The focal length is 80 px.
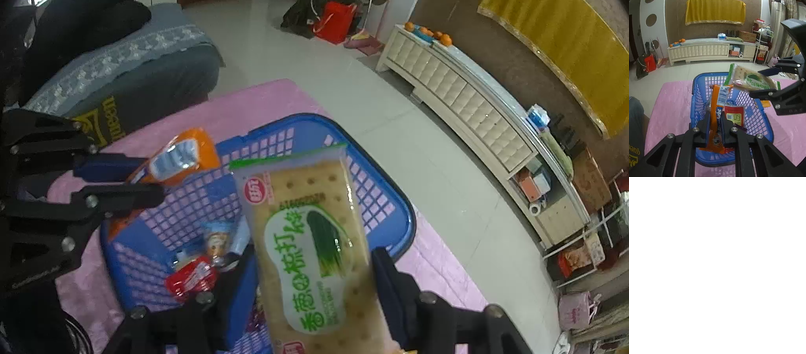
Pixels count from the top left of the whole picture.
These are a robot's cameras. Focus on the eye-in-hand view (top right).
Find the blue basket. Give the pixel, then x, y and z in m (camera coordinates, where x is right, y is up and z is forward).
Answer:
(695, 87), at (-0.057, 0.003, 0.219)

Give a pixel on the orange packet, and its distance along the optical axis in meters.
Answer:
[718,103], 0.111 meters

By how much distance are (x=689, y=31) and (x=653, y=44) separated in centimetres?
81.0

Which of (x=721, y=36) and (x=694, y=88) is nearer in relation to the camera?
(x=694, y=88)

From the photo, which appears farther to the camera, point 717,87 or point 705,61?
point 705,61

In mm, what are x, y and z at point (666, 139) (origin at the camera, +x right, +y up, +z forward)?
(-45, -46, 55)

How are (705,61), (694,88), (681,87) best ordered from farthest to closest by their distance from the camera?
(705,61), (681,87), (694,88)

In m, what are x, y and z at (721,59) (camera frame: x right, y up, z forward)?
(0.079, 0.534, 1.495)

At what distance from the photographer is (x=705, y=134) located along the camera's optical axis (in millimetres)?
72

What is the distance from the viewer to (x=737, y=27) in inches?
51.43

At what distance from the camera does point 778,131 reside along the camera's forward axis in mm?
255

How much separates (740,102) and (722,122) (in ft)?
0.72

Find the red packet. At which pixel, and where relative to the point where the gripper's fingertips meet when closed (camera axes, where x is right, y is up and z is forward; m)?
(734, 115), offset (0.060, -0.048, 0.123)

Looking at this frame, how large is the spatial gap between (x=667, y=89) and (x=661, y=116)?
154mm

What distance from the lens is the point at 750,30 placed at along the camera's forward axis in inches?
52.83

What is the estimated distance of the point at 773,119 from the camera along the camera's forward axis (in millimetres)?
298

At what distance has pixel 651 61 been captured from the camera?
1177 mm

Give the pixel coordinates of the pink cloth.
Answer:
(669, 103)

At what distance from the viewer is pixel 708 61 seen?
150.5 cm

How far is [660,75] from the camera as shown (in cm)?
119.1

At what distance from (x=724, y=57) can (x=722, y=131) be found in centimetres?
153.3
